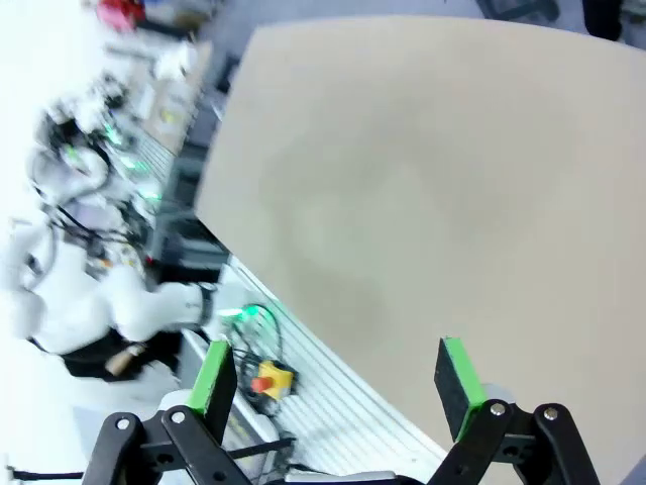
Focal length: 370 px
**If I'm looking through this camera, how far away is the point at (518,363) (millimetres)?**
389 millimeters

**I want the one farther from the camera, the point at (402,338) or the point at (111,310).**
the point at (111,310)

**What's the straight distance from the point at (518,363) over to the point at (503,134) (millimetres)?**
292 millimeters

